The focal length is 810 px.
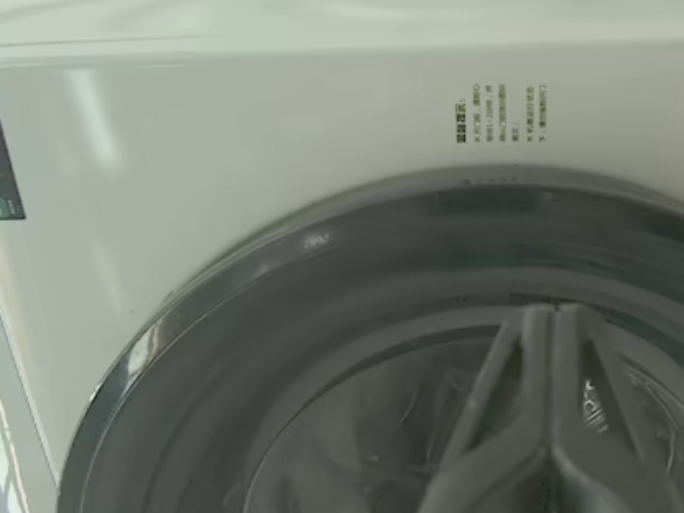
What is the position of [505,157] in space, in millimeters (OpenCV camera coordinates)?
(82, -51, 414)

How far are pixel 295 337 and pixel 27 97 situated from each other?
0.168m

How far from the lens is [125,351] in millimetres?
464

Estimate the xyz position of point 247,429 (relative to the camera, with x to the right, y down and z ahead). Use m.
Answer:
(-0.051, 0.099, 0.491)

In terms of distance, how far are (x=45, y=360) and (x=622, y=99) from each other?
0.339 m

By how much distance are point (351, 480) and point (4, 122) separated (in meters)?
0.274

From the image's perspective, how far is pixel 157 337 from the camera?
0.452m

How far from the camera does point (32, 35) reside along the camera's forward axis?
527 mm

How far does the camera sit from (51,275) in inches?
18.95

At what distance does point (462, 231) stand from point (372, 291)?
6.0 cm

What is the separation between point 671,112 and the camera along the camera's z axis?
39.5 centimetres

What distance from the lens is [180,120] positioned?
43.8cm

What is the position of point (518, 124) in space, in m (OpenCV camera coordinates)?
(0.087, -0.067, 0.409)

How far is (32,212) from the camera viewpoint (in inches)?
18.88

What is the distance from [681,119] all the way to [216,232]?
247 millimetres

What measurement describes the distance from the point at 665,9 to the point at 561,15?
7.0 cm

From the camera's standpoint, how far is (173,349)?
17.72 inches

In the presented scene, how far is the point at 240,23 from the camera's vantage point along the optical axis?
0.519m
